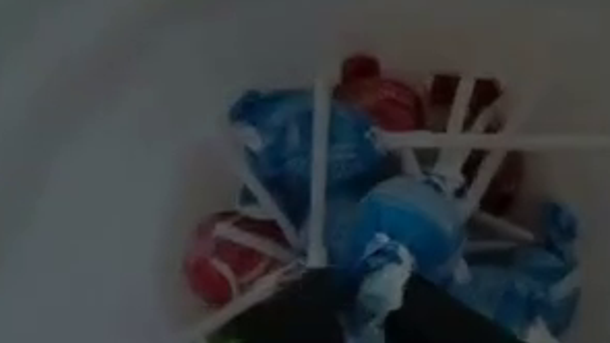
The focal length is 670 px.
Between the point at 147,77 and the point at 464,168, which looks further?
the point at 464,168

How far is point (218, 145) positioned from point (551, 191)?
9.0cm

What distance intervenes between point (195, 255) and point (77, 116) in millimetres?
62

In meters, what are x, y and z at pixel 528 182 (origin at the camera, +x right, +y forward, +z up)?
(0.060, 0.180, -0.003)

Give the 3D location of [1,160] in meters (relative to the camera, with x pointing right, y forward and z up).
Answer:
(-0.052, 0.114, 0.002)

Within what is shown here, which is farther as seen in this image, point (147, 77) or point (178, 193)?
point (178, 193)

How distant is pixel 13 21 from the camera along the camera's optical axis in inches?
3.93

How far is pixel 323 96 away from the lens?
171mm

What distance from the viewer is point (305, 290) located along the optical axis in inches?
3.77

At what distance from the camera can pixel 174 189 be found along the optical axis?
0.167 m

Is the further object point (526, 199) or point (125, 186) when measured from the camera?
point (526, 199)

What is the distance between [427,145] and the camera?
0.547ft

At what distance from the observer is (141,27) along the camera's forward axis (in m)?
0.120

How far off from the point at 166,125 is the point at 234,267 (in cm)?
4.2

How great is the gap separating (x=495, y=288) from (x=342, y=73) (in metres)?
0.067

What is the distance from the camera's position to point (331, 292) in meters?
0.095

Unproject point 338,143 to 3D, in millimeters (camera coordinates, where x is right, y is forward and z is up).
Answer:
(8, 165, 7)

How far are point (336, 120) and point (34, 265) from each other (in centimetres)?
7.8

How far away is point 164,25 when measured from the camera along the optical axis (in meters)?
0.124

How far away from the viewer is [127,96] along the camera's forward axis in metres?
0.133
